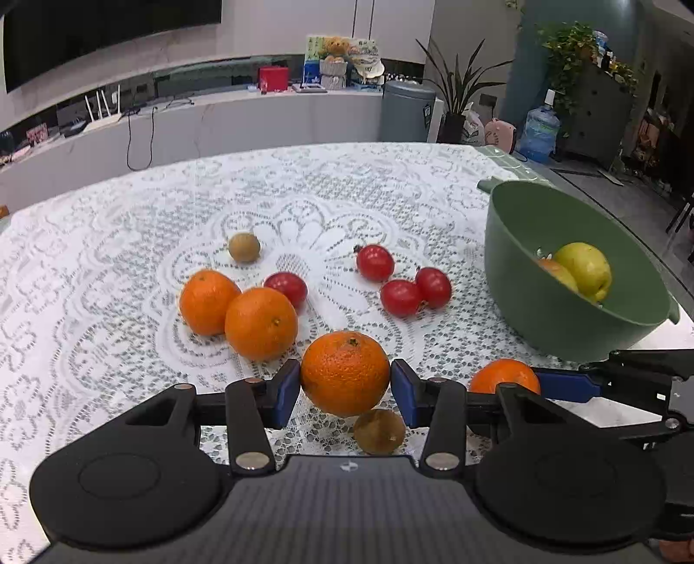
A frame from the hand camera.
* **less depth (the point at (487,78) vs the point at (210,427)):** The point at (210,427)
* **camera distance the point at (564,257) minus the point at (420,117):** -1.07 m
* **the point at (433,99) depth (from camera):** 1.30 m
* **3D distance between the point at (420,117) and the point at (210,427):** 1.52 m
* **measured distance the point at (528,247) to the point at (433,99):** 1.32 m
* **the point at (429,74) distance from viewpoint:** 1.65 m
